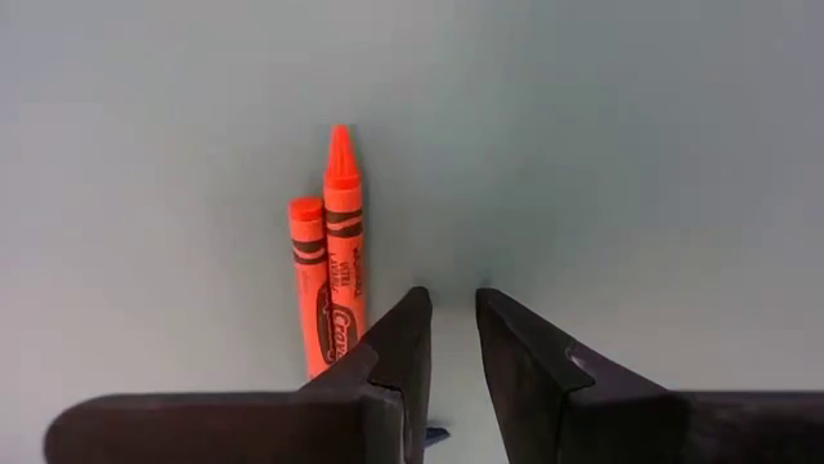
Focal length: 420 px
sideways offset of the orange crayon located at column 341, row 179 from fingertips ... 0.027 m to the left
